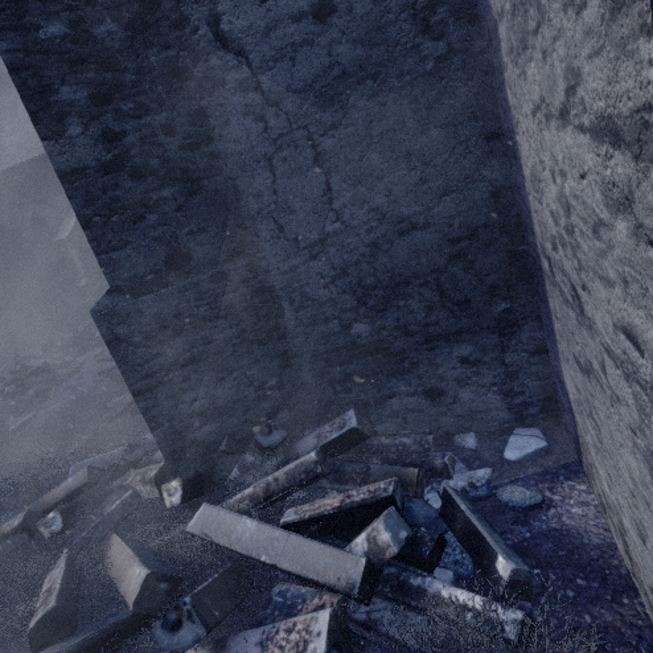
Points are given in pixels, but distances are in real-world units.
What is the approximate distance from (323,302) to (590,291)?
8.21 ft

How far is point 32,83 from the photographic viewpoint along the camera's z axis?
3.26 meters

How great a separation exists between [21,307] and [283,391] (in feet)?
63.4

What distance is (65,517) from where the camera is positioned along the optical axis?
4314mm

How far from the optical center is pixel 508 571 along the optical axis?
98.3 inches

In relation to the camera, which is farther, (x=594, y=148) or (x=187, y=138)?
(x=187, y=138)

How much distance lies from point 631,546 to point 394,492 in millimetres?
1474

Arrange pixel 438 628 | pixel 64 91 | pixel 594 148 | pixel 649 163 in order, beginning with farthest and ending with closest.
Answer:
pixel 64 91, pixel 438 628, pixel 594 148, pixel 649 163

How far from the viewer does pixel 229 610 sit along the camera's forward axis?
266 cm

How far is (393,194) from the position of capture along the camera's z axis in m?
3.47

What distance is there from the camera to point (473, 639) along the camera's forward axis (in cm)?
222

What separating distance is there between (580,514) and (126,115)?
4641 millimetres

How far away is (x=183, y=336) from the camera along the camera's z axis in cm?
394

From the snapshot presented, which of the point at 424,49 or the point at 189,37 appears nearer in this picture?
the point at 424,49

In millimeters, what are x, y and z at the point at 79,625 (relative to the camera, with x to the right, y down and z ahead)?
(-1564, 1904, 2978)

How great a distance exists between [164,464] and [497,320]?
3334mm

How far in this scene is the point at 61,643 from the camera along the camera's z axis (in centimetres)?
276

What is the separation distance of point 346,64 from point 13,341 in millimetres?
20799

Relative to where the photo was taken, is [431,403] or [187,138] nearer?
[187,138]

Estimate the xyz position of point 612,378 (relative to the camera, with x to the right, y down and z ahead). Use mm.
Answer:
(1282, 230, 1819)

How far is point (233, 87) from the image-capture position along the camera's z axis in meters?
3.50

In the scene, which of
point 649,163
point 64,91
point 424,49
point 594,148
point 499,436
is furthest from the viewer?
point 499,436

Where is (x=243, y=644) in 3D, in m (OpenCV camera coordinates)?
(-0.42, 1.67, 2.39)
